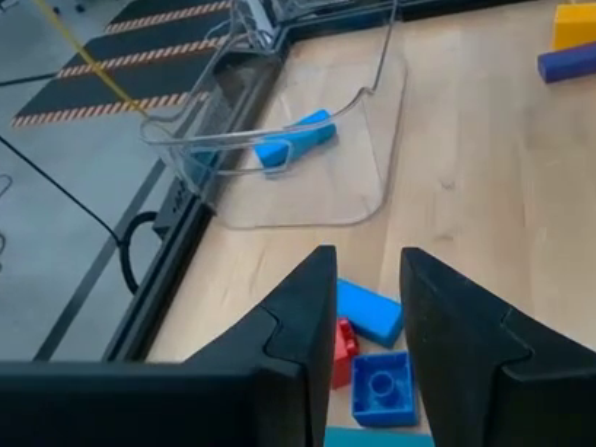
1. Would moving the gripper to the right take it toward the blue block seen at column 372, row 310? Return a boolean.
true
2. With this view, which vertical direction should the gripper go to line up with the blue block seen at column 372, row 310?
down
